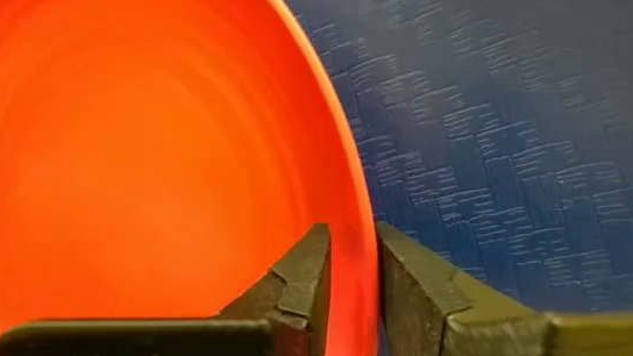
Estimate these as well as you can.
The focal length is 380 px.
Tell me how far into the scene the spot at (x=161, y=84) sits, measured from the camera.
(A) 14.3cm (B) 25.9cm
(A) 14.3cm
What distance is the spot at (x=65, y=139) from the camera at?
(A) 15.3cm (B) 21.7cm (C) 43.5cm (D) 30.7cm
(A) 15.3cm
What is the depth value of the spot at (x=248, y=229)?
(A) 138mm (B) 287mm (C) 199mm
(A) 138mm
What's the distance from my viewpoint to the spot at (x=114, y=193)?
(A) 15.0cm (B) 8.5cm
(A) 15.0cm
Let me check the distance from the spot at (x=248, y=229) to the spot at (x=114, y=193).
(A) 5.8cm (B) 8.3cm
(A) 5.8cm
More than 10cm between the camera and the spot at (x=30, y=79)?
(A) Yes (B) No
(A) Yes
